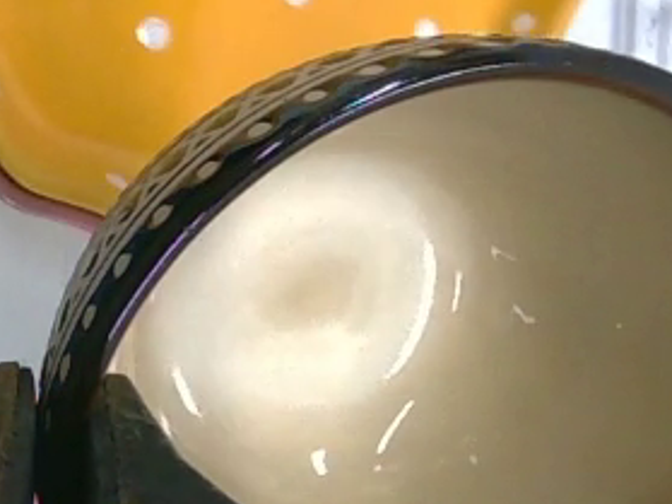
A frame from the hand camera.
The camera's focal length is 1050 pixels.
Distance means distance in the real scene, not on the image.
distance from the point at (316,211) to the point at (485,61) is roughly 0.057 m
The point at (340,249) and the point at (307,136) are 0.063 m apart.
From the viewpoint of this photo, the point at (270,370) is 0.185 m away.
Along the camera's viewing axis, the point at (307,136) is 0.123 m out.
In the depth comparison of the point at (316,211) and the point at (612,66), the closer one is the point at (612,66).
